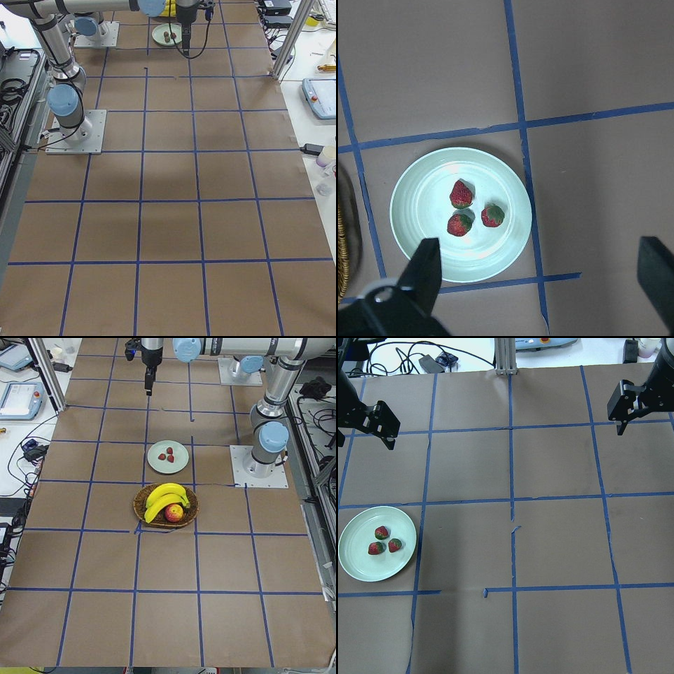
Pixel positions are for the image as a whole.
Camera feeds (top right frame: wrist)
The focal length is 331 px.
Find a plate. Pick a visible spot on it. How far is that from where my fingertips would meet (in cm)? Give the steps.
Where the fingertips would meet: pixel (538, 245), depth: about 15.9 cm
Plate: pixel (418, 202), depth: about 47.7 cm
Ahead = object depth - fingertip depth = 47.7 - 15.9 = 31.8 cm
Right of the fingertips: about -15.1 cm
Down from the fingertips: about 1.5 cm
Total distance = sqrt(ahead^2 + right^2 + down^2) = sqrt(31.8^2 + (-15.1)^2 + 1.5^2) = 35.2 cm
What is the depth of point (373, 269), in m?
0.51
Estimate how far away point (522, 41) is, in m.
0.44
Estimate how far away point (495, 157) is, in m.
0.45
